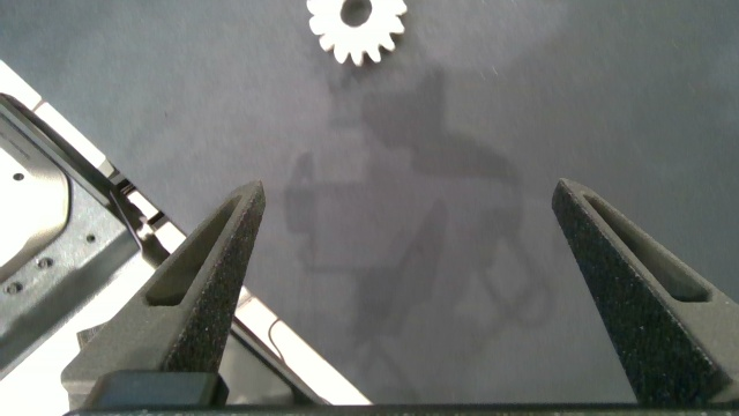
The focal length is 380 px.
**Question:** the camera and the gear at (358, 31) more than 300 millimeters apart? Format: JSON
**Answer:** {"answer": false}

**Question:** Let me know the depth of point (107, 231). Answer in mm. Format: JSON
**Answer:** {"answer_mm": 297}

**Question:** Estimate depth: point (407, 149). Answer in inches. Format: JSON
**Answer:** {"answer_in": 8.0}

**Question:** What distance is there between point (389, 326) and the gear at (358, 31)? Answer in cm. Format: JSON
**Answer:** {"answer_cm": 17.2}

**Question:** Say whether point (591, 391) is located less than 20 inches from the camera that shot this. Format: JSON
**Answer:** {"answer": true}

